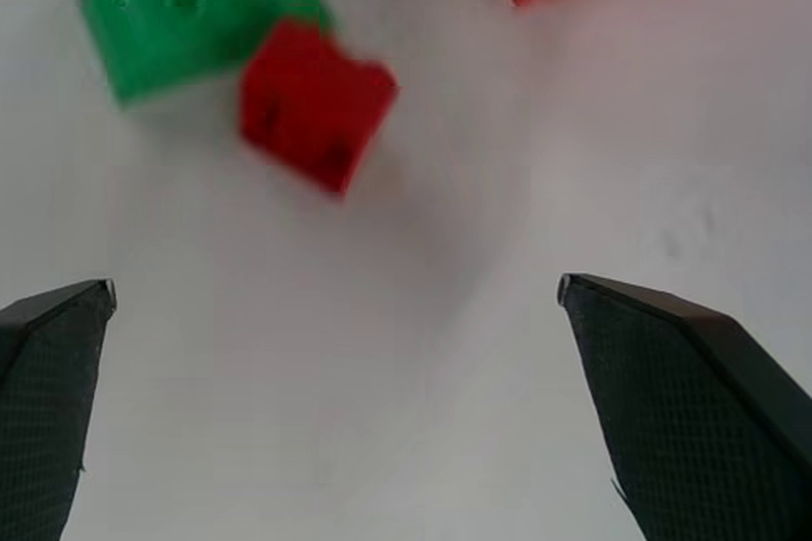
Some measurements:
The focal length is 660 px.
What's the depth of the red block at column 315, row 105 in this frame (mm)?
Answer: approx. 149 mm
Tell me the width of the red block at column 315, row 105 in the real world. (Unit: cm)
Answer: approx. 3.3 cm
